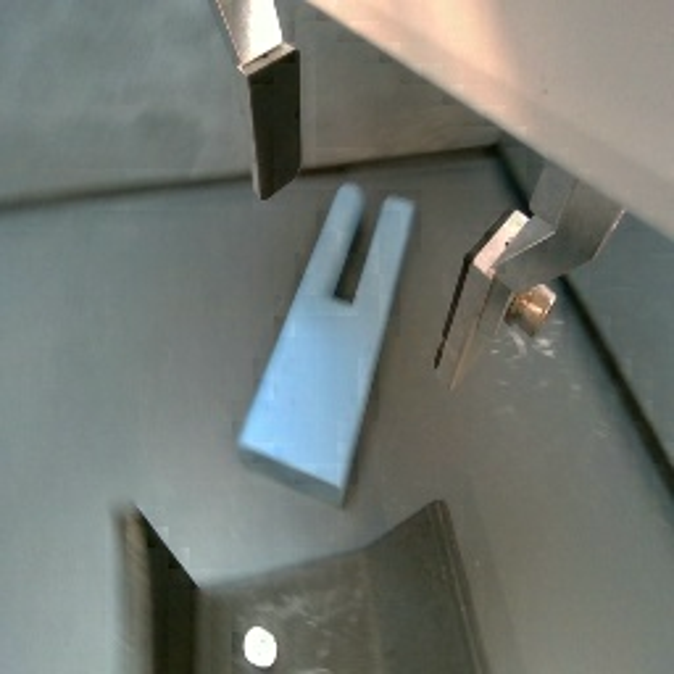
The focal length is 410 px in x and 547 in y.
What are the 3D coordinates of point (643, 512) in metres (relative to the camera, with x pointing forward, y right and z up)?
(0.190, 0.147, -0.060)

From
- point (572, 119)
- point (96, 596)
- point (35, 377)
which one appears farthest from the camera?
point (35, 377)

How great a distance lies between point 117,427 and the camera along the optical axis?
0.687 feet

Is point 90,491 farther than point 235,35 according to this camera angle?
Yes

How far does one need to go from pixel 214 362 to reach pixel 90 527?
8.3cm

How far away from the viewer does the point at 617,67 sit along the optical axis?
0.178ft

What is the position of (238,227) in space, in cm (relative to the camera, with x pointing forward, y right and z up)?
(27.9, -6.2, 5.7)

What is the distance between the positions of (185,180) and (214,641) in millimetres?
226

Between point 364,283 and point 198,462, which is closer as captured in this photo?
point 198,462

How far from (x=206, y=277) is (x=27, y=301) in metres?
0.108

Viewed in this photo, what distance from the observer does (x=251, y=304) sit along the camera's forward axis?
248mm

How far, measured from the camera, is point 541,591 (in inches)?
6.87

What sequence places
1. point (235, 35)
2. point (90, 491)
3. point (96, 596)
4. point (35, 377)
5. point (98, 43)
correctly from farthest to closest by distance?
point (98, 43)
point (35, 377)
point (90, 491)
point (96, 596)
point (235, 35)

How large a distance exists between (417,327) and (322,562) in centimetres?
11.5

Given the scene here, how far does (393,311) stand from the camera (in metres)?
0.246

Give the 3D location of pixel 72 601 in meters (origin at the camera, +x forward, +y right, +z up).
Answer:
(0.171, -0.108, -0.083)

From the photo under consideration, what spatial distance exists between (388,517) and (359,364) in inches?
2.19

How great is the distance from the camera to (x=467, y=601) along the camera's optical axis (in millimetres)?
140

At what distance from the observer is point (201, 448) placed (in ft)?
0.670

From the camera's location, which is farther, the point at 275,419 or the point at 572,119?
the point at 275,419

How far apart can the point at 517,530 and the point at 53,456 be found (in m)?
0.223

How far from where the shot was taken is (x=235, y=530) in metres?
0.186

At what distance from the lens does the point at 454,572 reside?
14.3cm
